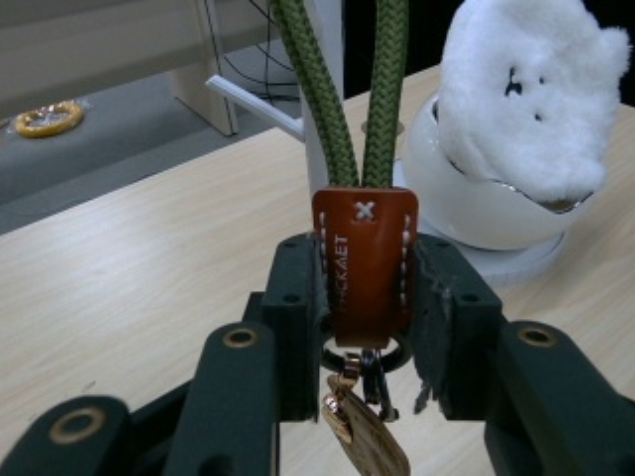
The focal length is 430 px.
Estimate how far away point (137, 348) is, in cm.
28.4
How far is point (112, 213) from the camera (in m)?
0.395
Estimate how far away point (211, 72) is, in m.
1.624
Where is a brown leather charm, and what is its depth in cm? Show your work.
Position in the image: (366, 217)
Edges: (366, 189), (366, 348)
Span in pixels = 348 - 189 = 159 px
Physical span: about 3.7 cm
Distance = focal length * physical span / span in pixels = 430 * 3.7 / 159 = 10.0 cm
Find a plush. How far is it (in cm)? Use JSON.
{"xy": [534, 64], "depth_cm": 27.6}
